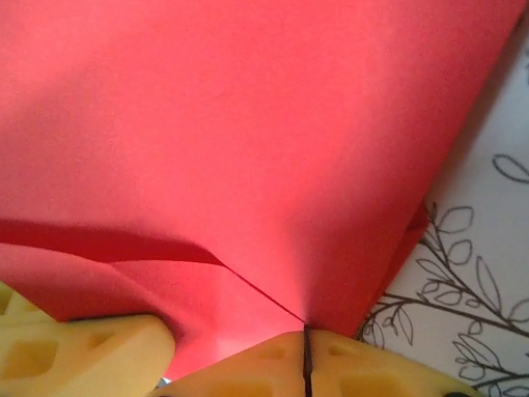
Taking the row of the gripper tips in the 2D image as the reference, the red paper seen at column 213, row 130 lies above it.
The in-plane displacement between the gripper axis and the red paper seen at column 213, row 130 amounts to 16 mm to the left and 53 mm up.
